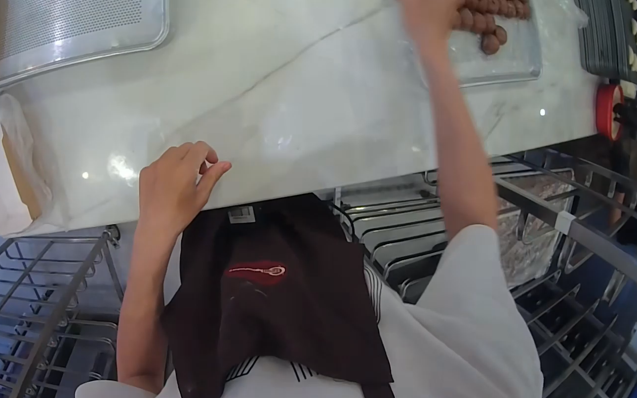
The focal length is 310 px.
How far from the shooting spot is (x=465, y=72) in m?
0.482

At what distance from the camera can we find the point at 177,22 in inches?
13.64

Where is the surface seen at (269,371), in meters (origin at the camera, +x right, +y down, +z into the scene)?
(-0.035, 0.142, 0.218)

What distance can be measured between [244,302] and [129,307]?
158 mm

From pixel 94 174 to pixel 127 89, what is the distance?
14.8cm

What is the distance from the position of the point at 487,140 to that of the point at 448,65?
0.356 meters

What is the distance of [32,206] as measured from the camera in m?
0.307

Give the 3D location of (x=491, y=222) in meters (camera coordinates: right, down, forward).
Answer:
(0.215, 0.032, 0.332)

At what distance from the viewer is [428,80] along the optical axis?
0.329m

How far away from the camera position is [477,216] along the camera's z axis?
34.1 centimetres

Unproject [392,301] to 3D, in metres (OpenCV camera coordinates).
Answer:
(0.078, 0.105, 0.295)

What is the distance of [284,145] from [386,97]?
0.628 feet

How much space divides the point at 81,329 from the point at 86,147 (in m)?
1.727

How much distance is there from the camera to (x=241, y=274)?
350 millimetres

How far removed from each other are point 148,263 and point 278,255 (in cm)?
16.8

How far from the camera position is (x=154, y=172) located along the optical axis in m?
0.309

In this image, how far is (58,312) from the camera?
66.8 cm

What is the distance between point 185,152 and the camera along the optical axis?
32.0cm
